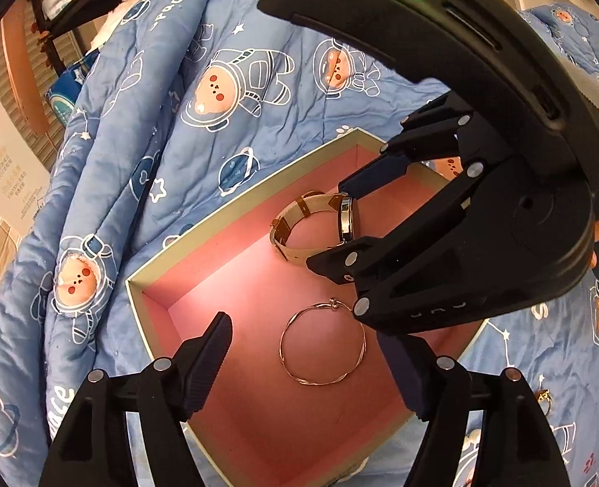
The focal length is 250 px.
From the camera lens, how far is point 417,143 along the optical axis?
120mm

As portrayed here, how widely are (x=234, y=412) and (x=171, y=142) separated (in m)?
0.218

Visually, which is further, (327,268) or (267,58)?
(267,58)

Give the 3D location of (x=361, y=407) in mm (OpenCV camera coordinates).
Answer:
(34, 92, 118)

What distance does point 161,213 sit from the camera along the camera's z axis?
203 millimetres

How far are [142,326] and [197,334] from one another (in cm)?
4.8

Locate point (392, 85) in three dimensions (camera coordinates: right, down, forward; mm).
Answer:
(120, -206, 267)

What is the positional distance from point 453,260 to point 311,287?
0.113 meters

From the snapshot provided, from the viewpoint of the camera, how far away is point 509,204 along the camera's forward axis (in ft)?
0.155

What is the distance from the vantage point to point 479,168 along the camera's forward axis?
6.4 centimetres

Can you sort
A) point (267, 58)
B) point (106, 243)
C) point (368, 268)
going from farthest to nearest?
point (267, 58) → point (106, 243) → point (368, 268)

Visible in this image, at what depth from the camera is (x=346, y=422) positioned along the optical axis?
11.4 cm

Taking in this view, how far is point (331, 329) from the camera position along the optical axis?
0.147 m

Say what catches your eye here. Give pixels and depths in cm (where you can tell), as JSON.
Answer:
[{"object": "thin gold bangle", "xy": [323, 342]}, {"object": "pink-lined box", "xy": [239, 211], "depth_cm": 15.8}, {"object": "cream-strapped watch", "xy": [305, 225], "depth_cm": 19.0}]

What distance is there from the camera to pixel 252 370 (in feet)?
0.452

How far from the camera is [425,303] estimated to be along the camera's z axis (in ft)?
0.201

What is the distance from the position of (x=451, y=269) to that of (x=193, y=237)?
0.449ft

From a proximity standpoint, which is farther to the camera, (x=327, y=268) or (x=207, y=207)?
(x=207, y=207)
